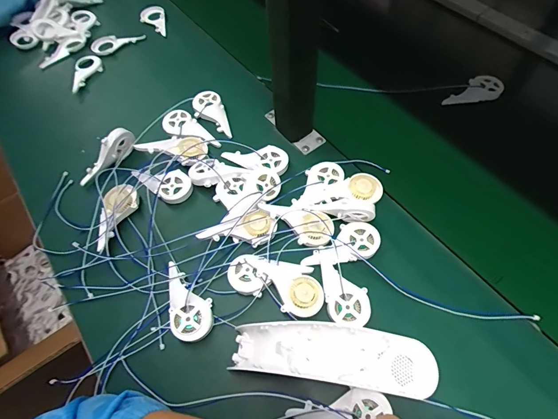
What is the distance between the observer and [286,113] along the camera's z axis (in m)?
0.469

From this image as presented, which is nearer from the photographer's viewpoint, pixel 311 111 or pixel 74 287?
pixel 74 287

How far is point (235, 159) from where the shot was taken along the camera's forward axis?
487 mm

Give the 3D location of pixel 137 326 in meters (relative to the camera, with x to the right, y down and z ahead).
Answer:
(-0.153, 0.127, 0.371)

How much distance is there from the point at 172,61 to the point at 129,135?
311 mm

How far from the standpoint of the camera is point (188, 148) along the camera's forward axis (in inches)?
18.86

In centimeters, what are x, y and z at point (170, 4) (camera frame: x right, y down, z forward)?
(-21.8, -41.2, 68.8)

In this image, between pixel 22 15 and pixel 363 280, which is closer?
pixel 363 280

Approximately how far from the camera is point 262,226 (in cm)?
41.9

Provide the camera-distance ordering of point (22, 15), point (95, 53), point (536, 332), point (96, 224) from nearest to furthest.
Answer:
point (536, 332) < point (96, 224) < point (95, 53) < point (22, 15)

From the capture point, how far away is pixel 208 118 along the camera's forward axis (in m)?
0.529

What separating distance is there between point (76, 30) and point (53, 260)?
46.4 centimetres

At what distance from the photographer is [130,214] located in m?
0.443

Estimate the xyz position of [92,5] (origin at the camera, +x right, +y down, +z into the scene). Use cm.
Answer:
(-36.9, -40.6, 68.0)

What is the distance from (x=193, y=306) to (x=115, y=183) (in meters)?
0.207

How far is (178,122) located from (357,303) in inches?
14.08

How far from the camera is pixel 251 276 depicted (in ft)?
1.264

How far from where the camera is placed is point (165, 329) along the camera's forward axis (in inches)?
14.65

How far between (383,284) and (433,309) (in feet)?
0.187

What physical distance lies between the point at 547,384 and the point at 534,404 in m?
0.027

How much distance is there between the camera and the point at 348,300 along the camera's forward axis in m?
0.363

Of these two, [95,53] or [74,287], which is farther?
[95,53]

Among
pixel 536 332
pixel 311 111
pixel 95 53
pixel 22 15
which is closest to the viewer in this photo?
pixel 536 332
